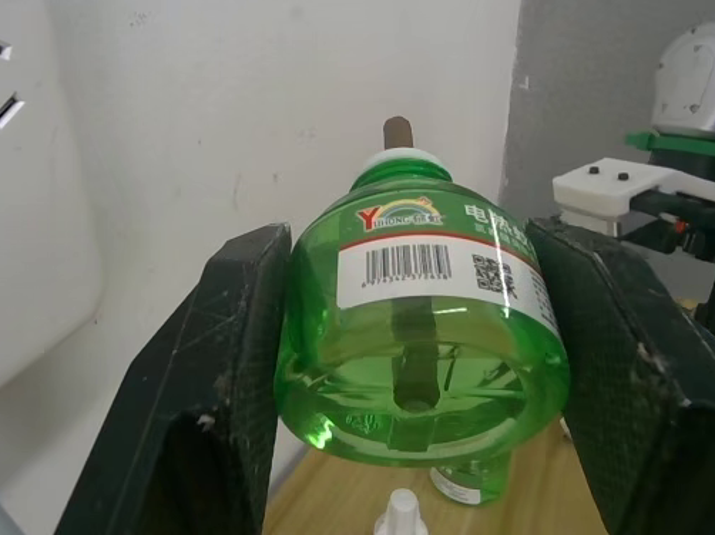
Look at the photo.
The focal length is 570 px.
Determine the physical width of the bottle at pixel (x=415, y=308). roughly 4.5 centimeters
